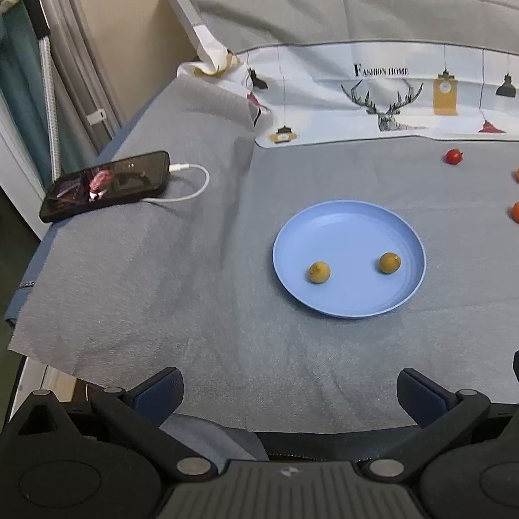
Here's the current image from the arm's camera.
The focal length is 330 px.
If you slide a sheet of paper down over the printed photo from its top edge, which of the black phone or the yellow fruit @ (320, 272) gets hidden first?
The black phone.
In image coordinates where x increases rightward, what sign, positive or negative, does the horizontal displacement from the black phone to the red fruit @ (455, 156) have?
Positive.
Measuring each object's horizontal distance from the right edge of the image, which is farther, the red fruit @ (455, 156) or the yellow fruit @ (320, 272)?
The yellow fruit.
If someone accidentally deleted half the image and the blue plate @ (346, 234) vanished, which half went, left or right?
Right.
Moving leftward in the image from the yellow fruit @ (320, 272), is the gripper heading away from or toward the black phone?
Toward.
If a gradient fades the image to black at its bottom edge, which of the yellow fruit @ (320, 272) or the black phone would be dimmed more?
The yellow fruit.
